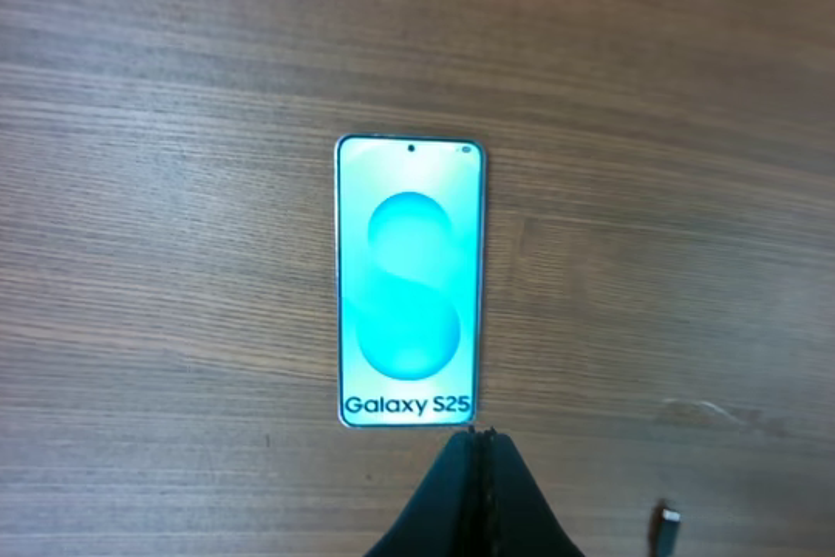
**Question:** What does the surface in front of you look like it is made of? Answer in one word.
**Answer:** Wood

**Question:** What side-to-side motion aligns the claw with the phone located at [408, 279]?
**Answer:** 3.8 cm to the left

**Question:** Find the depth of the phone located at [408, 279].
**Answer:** 24.7 cm

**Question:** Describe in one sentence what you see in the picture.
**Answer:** A phone with a bright blue-green screen lies on a brown wood-grain surface, with dark gripper fingers below it and a small dark object with a shiny tip near the bottom right.

